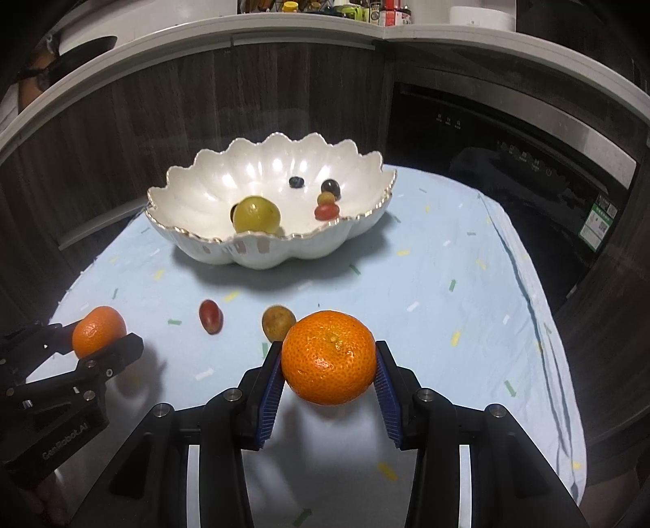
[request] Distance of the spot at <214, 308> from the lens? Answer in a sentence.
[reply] From where the picture was taken, the spot at <214, 308> is about 7.3 inches away.
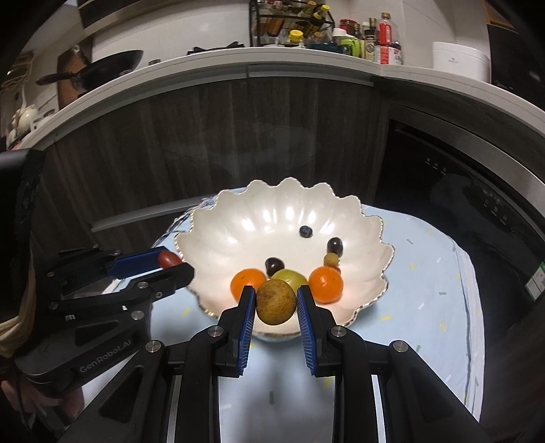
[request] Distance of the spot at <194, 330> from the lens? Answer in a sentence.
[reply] From where the picture was taken, the spot at <194, 330> is about 8.9 inches away.
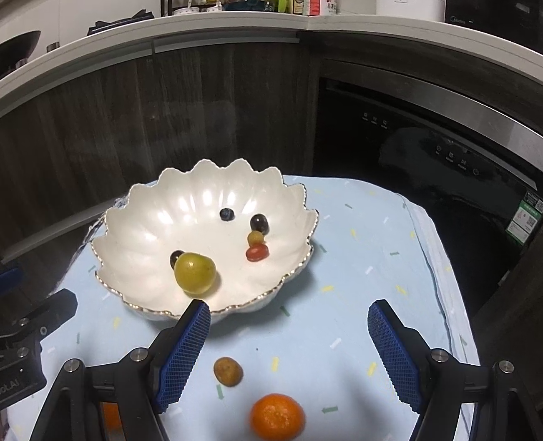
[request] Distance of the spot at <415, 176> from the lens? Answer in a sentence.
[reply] From where the picture was taken, the spot at <415, 176> is about 17.9 inches away.
